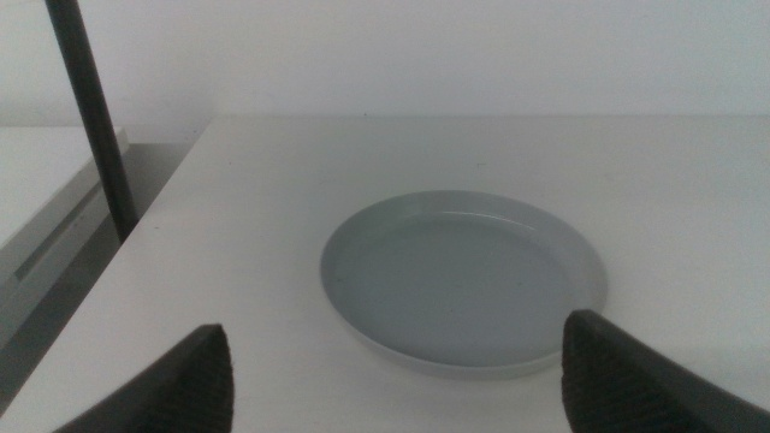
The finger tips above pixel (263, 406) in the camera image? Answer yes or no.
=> Yes.
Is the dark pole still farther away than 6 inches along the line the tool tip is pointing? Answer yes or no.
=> Yes.
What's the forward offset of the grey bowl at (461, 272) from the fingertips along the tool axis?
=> 9.7 inches.
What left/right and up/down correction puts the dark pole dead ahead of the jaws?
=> Left: 8.2 inches, then up: 0.7 inches.
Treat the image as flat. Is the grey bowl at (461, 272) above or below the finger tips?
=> Above.
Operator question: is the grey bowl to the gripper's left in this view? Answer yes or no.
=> No.
